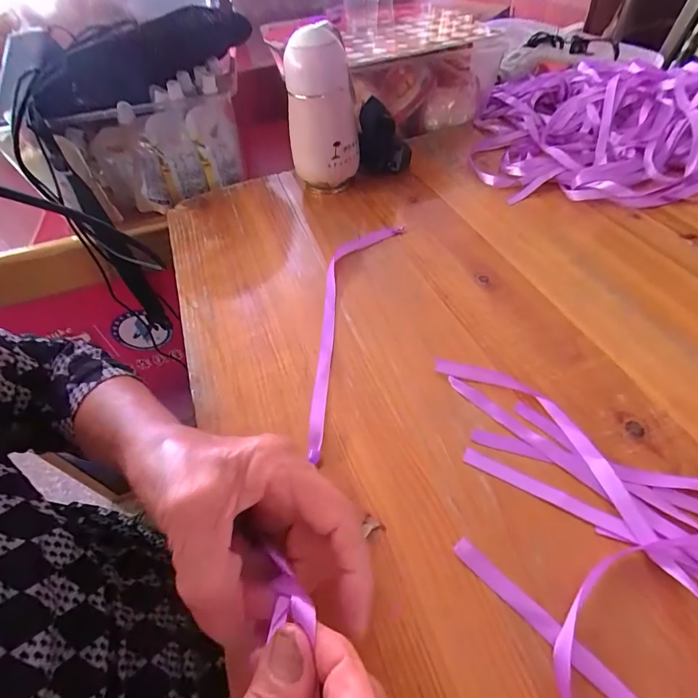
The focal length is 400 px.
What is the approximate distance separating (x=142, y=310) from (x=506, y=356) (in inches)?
21.31

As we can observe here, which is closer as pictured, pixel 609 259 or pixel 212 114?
pixel 609 259

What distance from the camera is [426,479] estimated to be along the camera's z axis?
0.820 ft

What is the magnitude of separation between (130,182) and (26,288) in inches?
10.26

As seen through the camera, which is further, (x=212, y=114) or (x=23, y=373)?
(x=212, y=114)

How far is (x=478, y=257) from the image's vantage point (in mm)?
377

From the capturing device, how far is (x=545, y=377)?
0.289 metres

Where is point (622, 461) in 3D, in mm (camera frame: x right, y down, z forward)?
(169, 69, 246)

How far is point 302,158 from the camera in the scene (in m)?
0.461

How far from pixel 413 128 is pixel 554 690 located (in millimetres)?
667

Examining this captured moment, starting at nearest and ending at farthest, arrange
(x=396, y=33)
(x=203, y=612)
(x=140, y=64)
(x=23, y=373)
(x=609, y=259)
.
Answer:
(x=203, y=612)
(x=23, y=373)
(x=609, y=259)
(x=140, y=64)
(x=396, y=33)

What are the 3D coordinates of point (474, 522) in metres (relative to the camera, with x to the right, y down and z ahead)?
(0.074, 0.101, 0.233)

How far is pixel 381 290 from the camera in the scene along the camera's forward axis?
0.373 m

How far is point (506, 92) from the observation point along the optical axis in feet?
1.973

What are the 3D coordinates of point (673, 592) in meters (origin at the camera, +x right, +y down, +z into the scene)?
(0.163, 0.123, 0.200)

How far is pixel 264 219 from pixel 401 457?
0.323 m

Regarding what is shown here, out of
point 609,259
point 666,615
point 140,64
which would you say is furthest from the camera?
point 140,64

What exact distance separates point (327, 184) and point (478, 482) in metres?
0.376

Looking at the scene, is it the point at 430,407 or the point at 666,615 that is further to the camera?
the point at 430,407

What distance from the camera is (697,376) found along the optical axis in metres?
0.282

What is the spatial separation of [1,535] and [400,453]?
0.226 metres

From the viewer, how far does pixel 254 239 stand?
0.439 m

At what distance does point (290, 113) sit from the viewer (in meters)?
0.436
